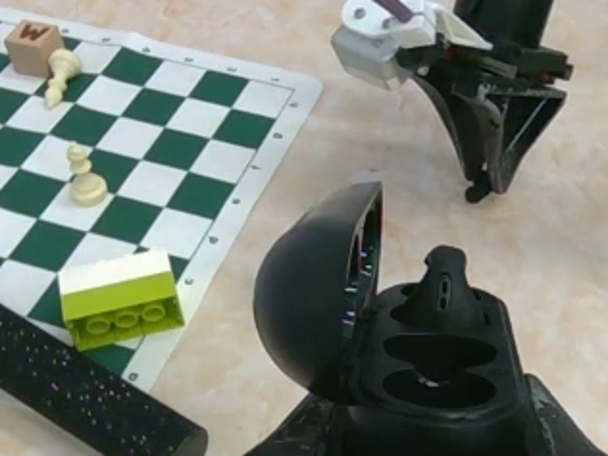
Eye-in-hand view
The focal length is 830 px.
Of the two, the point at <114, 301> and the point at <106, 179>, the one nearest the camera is the point at <114, 301>.
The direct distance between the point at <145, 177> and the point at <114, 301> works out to 13.8 cm.
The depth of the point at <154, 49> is 71.6 cm.
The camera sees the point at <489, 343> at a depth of 12.1 cm.
